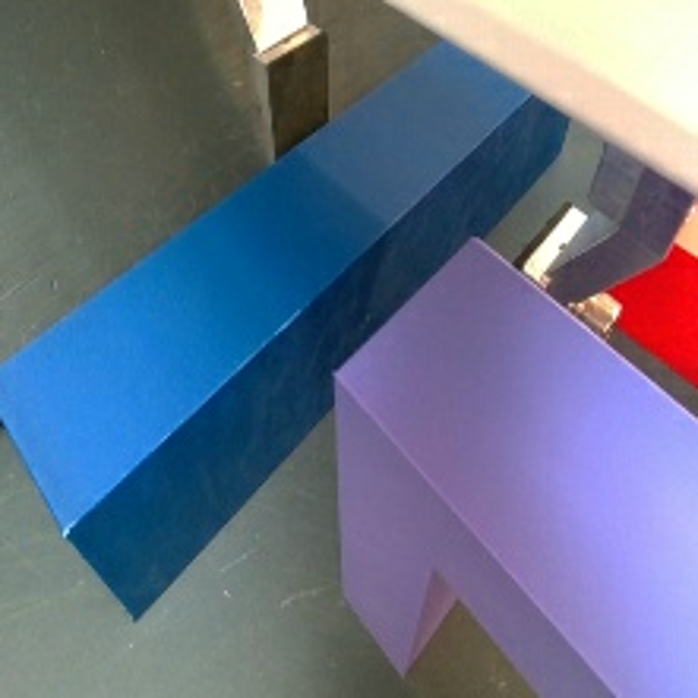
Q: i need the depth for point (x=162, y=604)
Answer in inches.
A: That's 4.6 inches.
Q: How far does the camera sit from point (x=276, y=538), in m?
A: Maybe 0.124 metres.
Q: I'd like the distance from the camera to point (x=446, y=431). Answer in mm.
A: About 60 millimetres.
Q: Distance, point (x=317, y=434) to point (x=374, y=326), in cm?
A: I get 2.8 centimetres.
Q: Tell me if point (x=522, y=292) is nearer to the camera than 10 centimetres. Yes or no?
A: Yes.
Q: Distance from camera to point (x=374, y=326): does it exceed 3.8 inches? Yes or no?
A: Yes.
